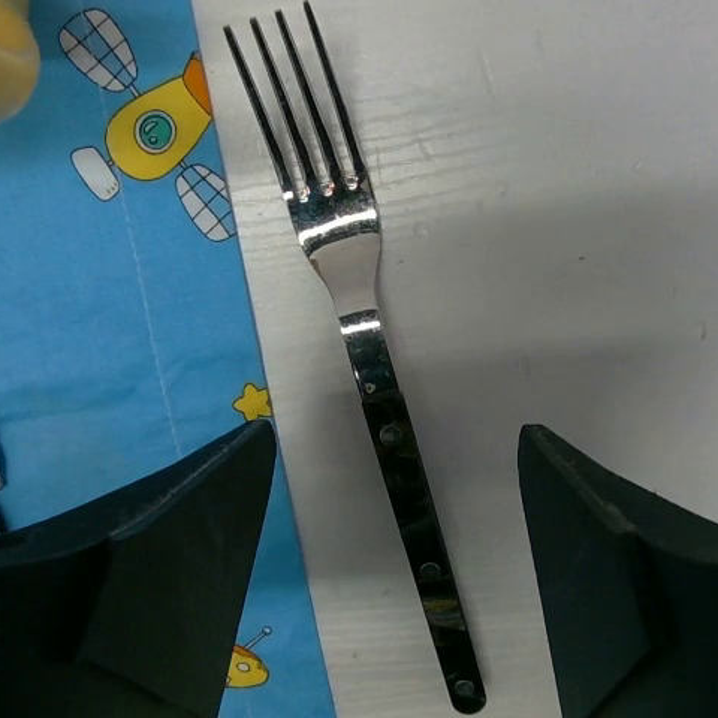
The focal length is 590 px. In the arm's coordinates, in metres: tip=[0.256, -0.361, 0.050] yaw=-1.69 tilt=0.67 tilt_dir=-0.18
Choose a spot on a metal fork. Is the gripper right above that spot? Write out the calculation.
Metal fork: at (335, 216)
Spot straight below the gripper: (395, 410)
Gap right in the picture ≈ -0.017 m
Gap up in the picture ≈ 0.055 m
Picture right, in the arm's axes = (cos(yaw), sin(yaw)) = (cos(-1.69), sin(-1.69)) = (-0.119, -0.993)
Picture up, in the arm's axes = (-sin(yaw), cos(yaw)) = (0.993, -0.119)
Move = gap right * picture right + gap up * picture up = -0.017 * (-0.119, -0.993) + 0.055 * (0.993, -0.119) = (0.057, 0.010) m
New position = tip + move = (0.256, -0.361) + (0.057, 0.010) = (0.313, -0.351) m
Length of the move = sqrt(0.057^2 + 0.010^2) = 0.058 m
Lined up (within 0.02 m)? 0.058 >= 0.02, so no
